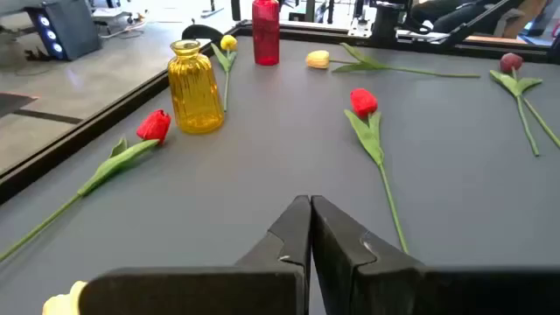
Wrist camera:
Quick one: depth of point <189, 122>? 372 mm
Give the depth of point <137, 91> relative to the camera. 455 mm
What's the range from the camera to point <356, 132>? 365 mm
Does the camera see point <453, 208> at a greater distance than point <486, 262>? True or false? True
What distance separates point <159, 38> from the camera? 3392 mm
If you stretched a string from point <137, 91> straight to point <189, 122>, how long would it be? 152 mm
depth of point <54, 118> 1990 mm
